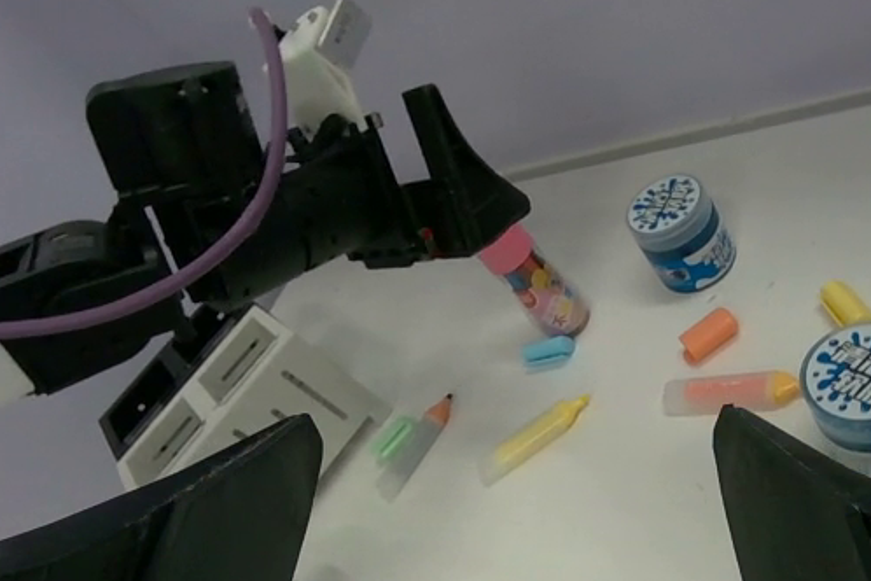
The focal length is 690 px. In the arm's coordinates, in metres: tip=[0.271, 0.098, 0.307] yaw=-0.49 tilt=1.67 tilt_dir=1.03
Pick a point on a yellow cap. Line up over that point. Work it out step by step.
Yellow cap: pixel (842, 303)
Where the gripper would land: below the image
Error right in the image ≈ 0.081 m
Error up in the image ≈ 0.239 m
Image right, in the arm's axes = (cos(yaw), sin(yaw)) = (cos(-0.49), sin(-0.49)) = (0.882, -0.471)
Image up, in the arm's axes = (-sin(yaw), cos(yaw)) = (0.471, 0.882)
Move = error right × image right + error up × image up = 0.081 × (0.882, -0.471) + 0.239 × (0.471, 0.882) = (0.184, 0.173) m
Goal = tip + move = (0.271, 0.098) + (0.184, 0.173) = (0.455, 0.271) m
Distance to move = √(0.184² + 0.173²) = 0.253 m
Lined up before moving (within 0.02 m)? 0.253 ≥ 0.02, so no
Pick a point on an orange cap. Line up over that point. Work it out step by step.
Orange cap: pixel (717, 326)
Where the gripper would land: below the image
Error right in the image ≈ 0.002 m
Error up in the image ≈ 0.263 m
Image right, in the arm's axes = (cos(yaw), sin(yaw)) = (cos(-0.49), sin(-0.49)) = (0.882, -0.471)
Image up, in the arm's axes = (-sin(yaw), cos(yaw)) = (0.471, 0.882)
Move = error right × image right + error up × image up = 0.002 × (0.882, -0.471) + 0.263 × (0.471, 0.882) = (0.126, 0.231) m
Goal = tip + move = (0.271, 0.098) + (0.126, 0.231) = (0.397, 0.329) m
Distance to move = √(0.126² + 0.231²) = 0.263 m
Lined up before moving (within 0.02 m)? 0.263 ≥ 0.02, so no
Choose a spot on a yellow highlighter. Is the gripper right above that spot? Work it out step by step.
Yellow highlighter: pixel (550, 426)
Where the gripper would land: below the image
Error right in the image ≈ -0.142 m
Error up in the image ≈ 0.239 m
Image right, in the arm's axes = (cos(yaw), sin(yaw)) = (cos(-0.49), sin(-0.49)) = (0.882, -0.471)
Image up, in the arm's axes = (-sin(yaw), cos(yaw)) = (0.471, 0.882)
Move = error right × image right + error up × image up = -0.142 × (0.882, -0.471) + 0.239 × (0.471, 0.882) = (-0.013, 0.278) m
Goal = tip + move = (0.271, 0.098) + (-0.013, 0.278) = (0.258, 0.376) m
Distance to move = √((-0.013)² + 0.278²) = 0.278 m
Lined up (within 0.02 m)? 0.278 ≥ 0.02, so no
